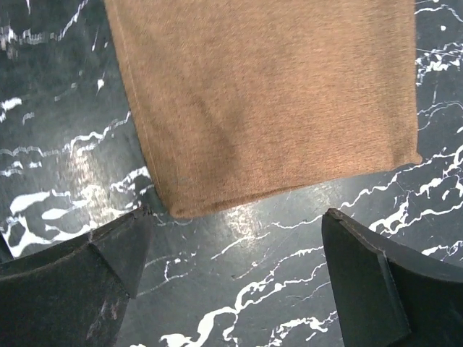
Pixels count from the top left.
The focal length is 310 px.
The lateral shift required before the jaws line up with the brown woven cloth napkin at x=269, y=82 is 2.4 cm to the right.
For the fingertips to be even with the brown woven cloth napkin at x=269, y=82, the arm must advance 13.5 cm.
